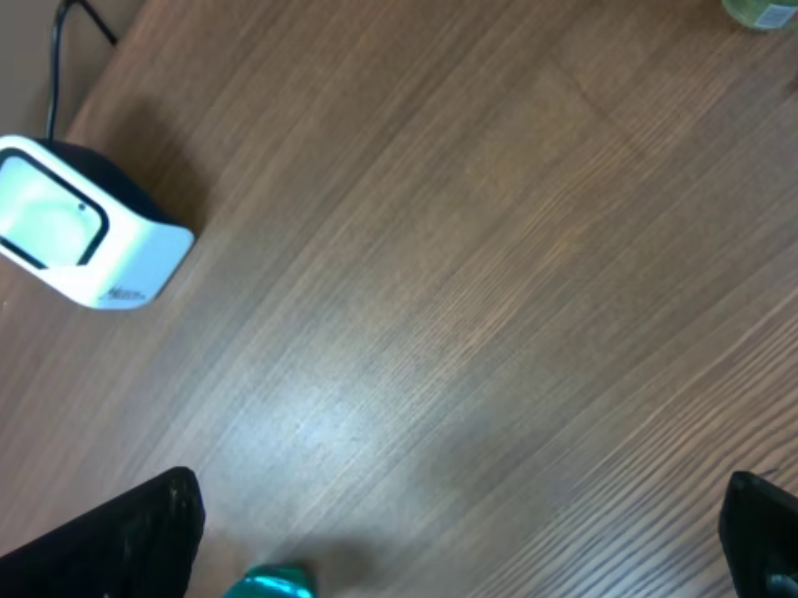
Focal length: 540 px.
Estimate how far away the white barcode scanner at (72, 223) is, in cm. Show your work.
Physical size: about 9.9 cm
Endpoints: (38, 276), (111, 164)
Size in the image = sqrt((111 - 38)^2 + (276 - 164)^2) = 134 px
Depth = focal length * physical size / size in the image = 540 * 9.9 / 134 = 39.9 cm
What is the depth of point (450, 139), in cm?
38.7
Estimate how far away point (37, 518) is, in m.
0.52
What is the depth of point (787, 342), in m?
0.35
